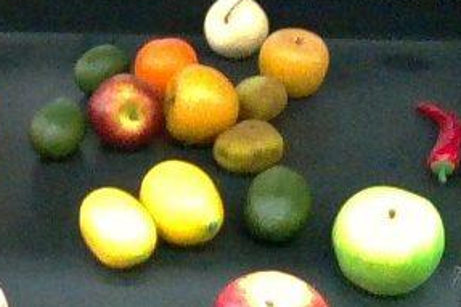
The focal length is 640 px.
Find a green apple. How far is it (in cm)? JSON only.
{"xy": [389, 238], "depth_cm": 50.1}
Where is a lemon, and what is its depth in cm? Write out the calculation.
Pixel: (182, 201)
Edge pixels: (161, 163), (206, 243)
Apparent span = √((206 − 161)² + (243 − 163)²) = 92 px
Physical span ≈ 8.6 cm
Distance = focal length × physical span ÷ apparent span = 640 × 8.6 ÷ 92 = 59.8 cm
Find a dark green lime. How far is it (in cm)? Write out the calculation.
Pixel: (277, 204)
Edge pixels: (244, 204), (310, 204)
Apparent span = 310 − 244 = 66 px
Physical span ≈ 5.9 cm
Distance = focal length × physical span ÷ apparent span = 640 × 5.9 ÷ 66 = 57.2 cm
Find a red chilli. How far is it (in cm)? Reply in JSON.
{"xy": [442, 139], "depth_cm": 70.7}
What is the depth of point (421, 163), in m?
0.693
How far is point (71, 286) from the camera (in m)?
0.536
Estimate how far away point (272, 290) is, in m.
0.435
